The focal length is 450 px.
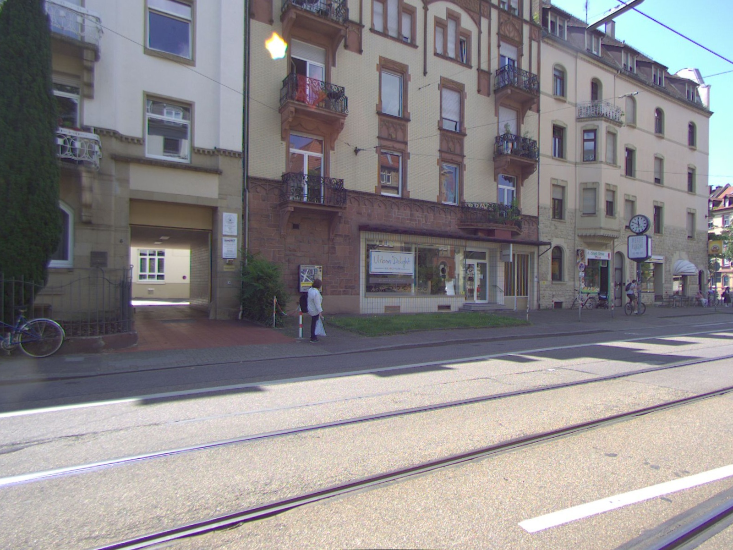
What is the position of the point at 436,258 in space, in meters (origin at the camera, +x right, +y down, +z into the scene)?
(4.41, -0.97, 27.91)

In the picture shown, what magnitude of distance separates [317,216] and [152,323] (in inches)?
289

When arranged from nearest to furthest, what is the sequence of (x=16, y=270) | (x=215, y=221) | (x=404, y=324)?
(x=16, y=270), (x=404, y=324), (x=215, y=221)

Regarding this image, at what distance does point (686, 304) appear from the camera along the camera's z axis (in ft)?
101

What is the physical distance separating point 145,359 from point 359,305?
11.3 meters

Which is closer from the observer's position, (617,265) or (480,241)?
(480,241)

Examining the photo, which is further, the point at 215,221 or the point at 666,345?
the point at 215,221

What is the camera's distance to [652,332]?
1430cm

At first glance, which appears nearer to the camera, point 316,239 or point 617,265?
point 316,239

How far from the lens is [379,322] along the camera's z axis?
44.6 ft

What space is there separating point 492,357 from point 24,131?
10.3 metres

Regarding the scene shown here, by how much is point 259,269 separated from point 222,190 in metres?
3.65

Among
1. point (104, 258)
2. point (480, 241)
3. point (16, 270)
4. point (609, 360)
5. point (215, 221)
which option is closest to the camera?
point (609, 360)

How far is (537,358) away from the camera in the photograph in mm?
8919

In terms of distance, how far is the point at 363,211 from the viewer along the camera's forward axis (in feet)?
64.0

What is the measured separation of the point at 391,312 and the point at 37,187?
35.6 ft

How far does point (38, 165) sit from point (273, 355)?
19.6 ft

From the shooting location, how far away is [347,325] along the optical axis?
44.8 ft

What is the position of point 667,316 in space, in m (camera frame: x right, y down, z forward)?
(15.17, 2.02, 21.82)

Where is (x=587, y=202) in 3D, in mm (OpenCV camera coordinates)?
(13427, -4255, 26697)

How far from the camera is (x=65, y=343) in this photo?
9162 millimetres

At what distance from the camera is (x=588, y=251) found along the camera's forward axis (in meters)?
27.3

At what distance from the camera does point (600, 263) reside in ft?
94.0
